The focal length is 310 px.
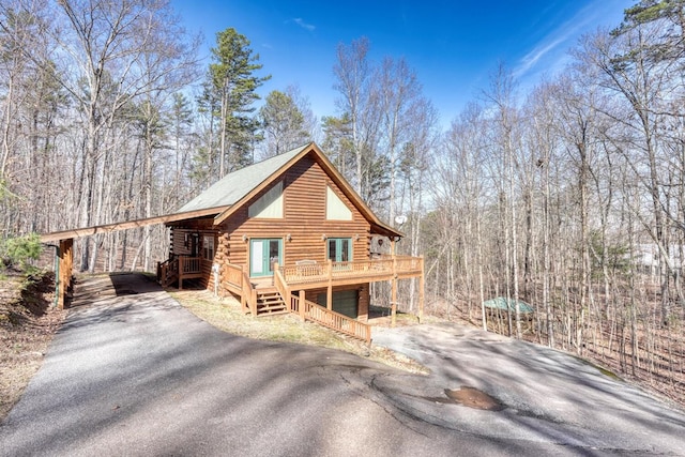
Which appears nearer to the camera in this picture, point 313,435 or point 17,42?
point 313,435

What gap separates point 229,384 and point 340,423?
2.40 meters

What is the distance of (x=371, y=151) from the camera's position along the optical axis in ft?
87.0

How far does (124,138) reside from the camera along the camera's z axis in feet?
87.5

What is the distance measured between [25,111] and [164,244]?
596 inches

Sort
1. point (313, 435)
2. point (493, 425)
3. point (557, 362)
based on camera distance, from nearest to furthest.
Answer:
point (313, 435)
point (493, 425)
point (557, 362)

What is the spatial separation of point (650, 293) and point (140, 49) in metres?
42.2

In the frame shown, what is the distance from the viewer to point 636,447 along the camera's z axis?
528 centimetres

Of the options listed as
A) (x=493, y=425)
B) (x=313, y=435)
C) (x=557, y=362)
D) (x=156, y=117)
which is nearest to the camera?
(x=313, y=435)

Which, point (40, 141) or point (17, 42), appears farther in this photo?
point (40, 141)

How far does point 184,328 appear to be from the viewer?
9.34m

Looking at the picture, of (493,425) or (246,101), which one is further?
(246,101)

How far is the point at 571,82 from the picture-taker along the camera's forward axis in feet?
54.2

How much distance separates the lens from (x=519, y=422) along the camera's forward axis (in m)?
5.77

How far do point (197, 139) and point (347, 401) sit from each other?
102ft

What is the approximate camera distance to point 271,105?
3119 cm

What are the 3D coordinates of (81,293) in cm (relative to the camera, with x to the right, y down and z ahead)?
(-1123, 281, 1329)

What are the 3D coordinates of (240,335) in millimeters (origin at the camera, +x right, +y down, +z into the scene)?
(-2980, 3120, 8992)

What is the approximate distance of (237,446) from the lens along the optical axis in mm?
4227

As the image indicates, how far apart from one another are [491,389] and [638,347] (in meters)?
15.8

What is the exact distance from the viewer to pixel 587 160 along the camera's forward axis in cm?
1603

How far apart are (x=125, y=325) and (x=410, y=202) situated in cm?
2364

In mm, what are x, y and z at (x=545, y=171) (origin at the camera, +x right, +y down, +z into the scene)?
(12268, -3431, 18656)
